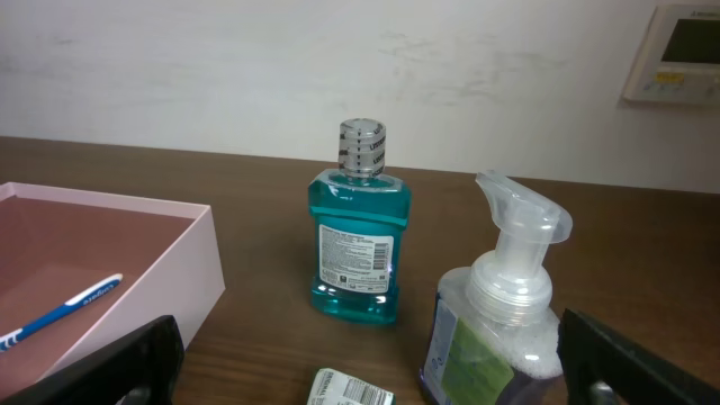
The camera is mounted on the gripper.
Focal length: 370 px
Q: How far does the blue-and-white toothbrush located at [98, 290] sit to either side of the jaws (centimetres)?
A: left: 23.7cm
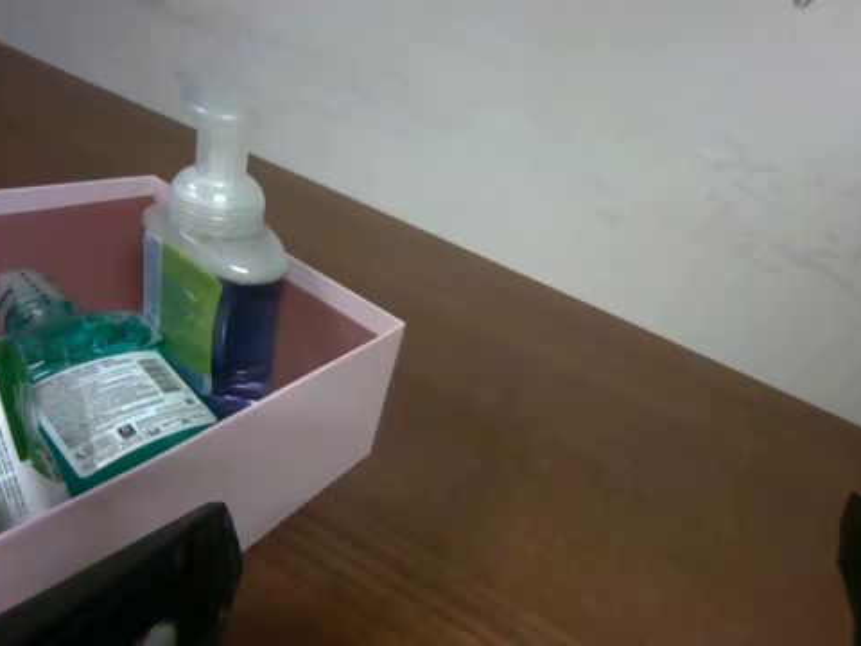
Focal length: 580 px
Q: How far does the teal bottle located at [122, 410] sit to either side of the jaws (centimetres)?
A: left: 17.7cm
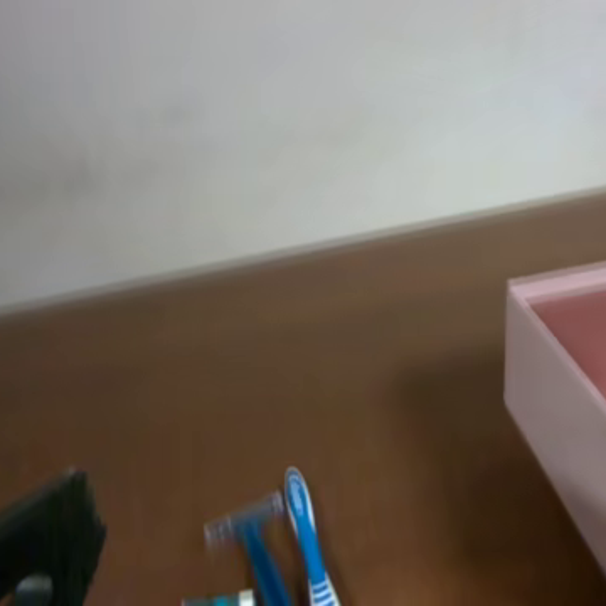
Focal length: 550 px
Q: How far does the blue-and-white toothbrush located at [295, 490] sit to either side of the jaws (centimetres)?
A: left: 4.1cm
